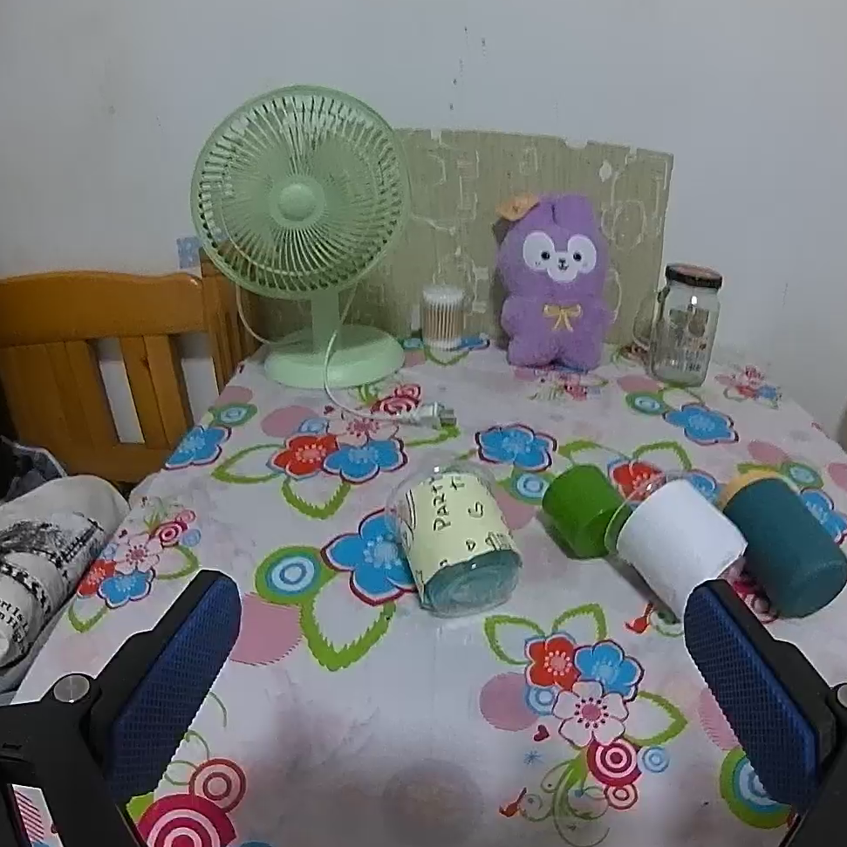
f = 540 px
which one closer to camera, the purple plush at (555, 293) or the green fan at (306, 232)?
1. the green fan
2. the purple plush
1
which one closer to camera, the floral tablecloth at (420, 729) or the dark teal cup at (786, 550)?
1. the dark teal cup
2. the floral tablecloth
2
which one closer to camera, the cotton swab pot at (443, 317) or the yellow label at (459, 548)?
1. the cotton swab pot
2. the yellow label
2
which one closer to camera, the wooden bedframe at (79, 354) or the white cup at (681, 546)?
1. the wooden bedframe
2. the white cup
2
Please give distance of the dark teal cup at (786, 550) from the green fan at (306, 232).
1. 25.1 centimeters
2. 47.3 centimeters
2
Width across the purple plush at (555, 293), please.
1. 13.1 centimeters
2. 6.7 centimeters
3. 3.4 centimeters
1
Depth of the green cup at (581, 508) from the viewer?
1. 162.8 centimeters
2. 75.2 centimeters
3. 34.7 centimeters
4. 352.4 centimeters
3
